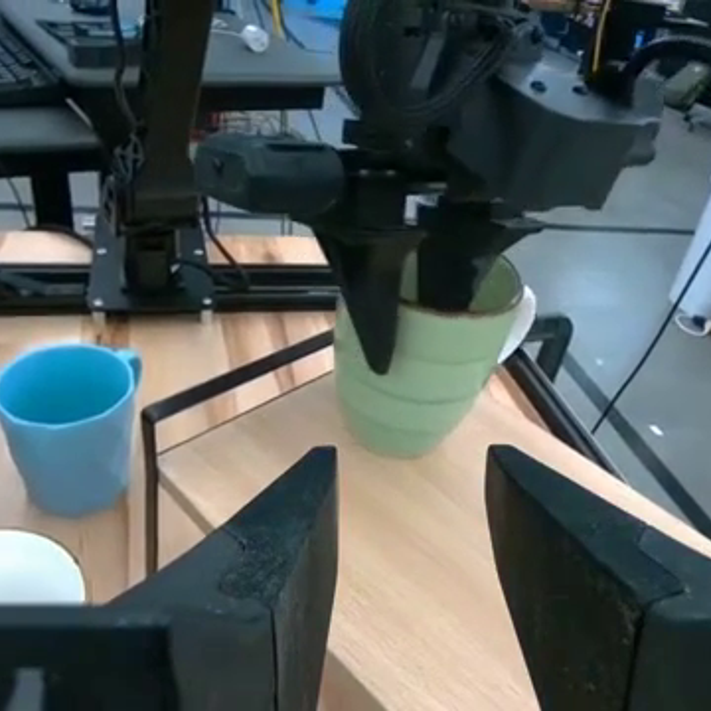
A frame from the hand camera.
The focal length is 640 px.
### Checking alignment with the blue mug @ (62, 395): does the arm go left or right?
left

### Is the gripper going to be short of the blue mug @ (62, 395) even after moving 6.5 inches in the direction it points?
yes

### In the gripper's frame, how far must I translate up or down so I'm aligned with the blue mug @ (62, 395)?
down by 13.5 centimetres

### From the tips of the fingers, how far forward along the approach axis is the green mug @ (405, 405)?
about 19.7 centimetres

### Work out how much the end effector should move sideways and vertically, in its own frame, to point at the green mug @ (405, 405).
right by 1.3 centimetres / down by 7.9 centimetres

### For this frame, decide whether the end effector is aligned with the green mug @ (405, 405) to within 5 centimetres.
no

